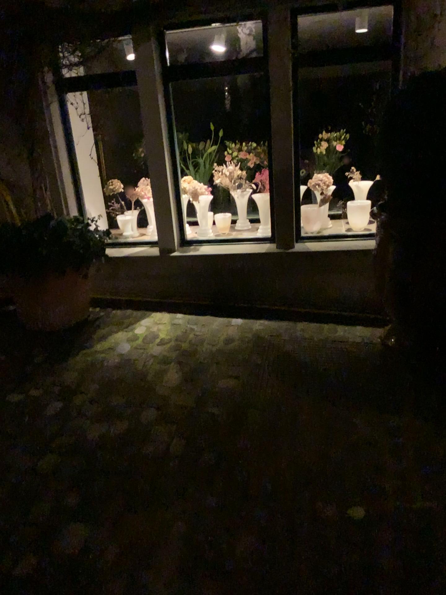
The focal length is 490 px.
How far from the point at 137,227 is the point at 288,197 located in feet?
4.09

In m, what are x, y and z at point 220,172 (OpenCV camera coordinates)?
(-0.01, -0.93, 3.88)

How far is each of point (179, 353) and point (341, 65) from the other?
199cm

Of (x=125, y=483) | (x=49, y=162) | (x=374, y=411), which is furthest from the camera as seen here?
(x=49, y=162)

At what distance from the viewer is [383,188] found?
253 centimetres

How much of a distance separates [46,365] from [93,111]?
5.07 feet

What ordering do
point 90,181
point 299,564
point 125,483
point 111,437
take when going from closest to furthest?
point 299,564 → point 125,483 → point 111,437 → point 90,181

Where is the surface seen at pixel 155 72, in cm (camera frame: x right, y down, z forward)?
(-41, -136, 308)

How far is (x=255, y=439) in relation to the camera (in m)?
2.08

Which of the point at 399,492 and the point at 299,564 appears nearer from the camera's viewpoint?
the point at 299,564

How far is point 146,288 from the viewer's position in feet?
11.4

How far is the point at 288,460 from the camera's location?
6.40 ft

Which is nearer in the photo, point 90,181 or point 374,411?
point 374,411

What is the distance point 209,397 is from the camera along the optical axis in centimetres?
238

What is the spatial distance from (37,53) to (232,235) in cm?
163

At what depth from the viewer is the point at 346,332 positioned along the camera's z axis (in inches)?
120

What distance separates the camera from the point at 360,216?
11.4 ft

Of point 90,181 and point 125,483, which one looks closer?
point 125,483

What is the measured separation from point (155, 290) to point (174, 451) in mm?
1615

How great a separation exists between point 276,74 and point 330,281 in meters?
1.34

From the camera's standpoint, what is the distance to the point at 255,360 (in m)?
2.73

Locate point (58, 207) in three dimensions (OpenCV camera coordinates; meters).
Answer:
(-1.13, -0.58, 3.40)

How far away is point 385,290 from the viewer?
269 centimetres
